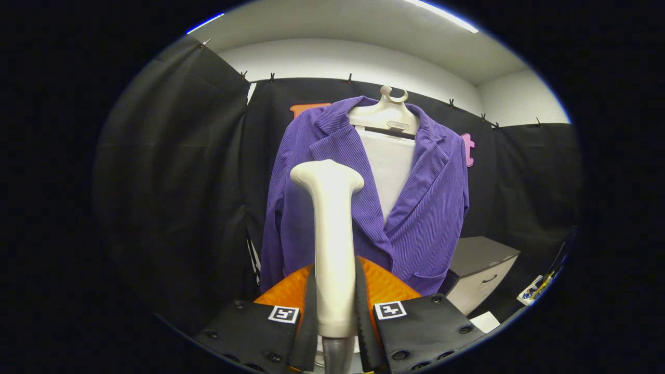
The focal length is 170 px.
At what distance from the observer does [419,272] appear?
0.293 meters

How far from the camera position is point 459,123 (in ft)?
3.073

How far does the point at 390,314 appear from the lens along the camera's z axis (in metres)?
0.057

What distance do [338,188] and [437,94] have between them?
1.926 m

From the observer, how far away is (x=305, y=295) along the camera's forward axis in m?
0.082

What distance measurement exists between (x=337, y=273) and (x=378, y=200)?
195 mm

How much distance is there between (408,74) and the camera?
123.5 cm

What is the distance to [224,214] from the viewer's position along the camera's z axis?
82.7 centimetres

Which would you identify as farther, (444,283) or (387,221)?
(444,283)

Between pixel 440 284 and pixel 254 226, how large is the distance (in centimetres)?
106.9

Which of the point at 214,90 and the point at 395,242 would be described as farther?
the point at 214,90

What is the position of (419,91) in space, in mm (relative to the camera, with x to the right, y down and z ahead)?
(816, -1162, 1248)

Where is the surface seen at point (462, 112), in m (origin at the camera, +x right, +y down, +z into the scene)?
(1.011, -0.752, 0.934)

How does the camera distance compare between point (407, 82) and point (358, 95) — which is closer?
point (358, 95)

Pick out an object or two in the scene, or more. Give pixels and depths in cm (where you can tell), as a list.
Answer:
- white panel (392, 166): 30.9 cm
- small grey cabinet (480, 270)
- cream garment steamer (331, 244): 12.0 cm
- purple ribbed jacket (431, 208): 29.4 cm
- pale plastic hanger (387, 117)
- patch pocket (429, 283): 28.6 cm

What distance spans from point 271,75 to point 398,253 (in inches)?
57.54

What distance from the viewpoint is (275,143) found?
37.94 inches

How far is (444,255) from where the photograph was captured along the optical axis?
30.6 centimetres
